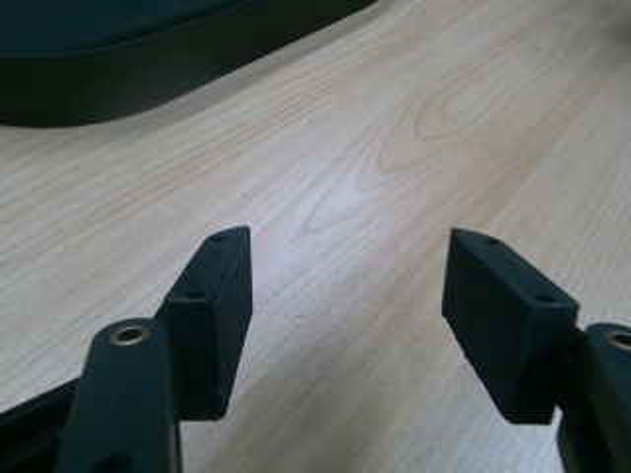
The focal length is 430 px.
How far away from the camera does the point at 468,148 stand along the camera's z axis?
19.1 cm

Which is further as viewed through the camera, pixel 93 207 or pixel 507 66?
pixel 507 66

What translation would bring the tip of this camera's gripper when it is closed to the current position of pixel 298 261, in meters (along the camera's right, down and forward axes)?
(-0.013, 0.001, 0.032)

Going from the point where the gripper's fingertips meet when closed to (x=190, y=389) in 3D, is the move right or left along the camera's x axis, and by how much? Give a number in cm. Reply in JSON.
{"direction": "left", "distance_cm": 2.9}

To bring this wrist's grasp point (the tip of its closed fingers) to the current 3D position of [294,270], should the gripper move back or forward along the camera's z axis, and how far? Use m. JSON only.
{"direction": "forward", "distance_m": 0.029}

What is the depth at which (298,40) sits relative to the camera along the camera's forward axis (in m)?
0.233

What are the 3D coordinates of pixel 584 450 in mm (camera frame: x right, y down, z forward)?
(39, 31, 63)

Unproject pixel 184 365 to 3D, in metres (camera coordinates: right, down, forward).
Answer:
(-0.023, 0.022, 0.073)

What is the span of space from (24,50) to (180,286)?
195 millimetres

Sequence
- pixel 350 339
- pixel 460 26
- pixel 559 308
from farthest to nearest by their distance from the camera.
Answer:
pixel 460 26, pixel 350 339, pixel 559 308

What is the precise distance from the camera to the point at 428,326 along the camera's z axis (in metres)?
0.135

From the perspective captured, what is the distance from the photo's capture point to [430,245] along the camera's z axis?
15.5cm

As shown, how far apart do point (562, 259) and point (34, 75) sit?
206mm

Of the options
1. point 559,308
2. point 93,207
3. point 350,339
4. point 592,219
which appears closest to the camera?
point 559,308

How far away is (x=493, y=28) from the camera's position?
0.266m

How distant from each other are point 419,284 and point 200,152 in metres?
0.100

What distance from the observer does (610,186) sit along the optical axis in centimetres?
18.5

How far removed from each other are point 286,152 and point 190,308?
0.382 feet

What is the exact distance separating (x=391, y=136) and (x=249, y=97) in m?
0.068

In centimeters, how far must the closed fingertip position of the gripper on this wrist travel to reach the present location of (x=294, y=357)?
3.3

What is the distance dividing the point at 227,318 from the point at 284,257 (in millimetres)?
66

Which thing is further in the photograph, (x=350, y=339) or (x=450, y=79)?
(x=450, y=79)

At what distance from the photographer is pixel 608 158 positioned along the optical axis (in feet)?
0.645

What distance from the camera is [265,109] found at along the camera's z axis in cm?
19.4

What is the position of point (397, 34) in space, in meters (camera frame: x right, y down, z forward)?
(0.047, -0.117, 0.248)

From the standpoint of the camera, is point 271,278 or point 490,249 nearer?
point 490,249

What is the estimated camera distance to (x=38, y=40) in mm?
206
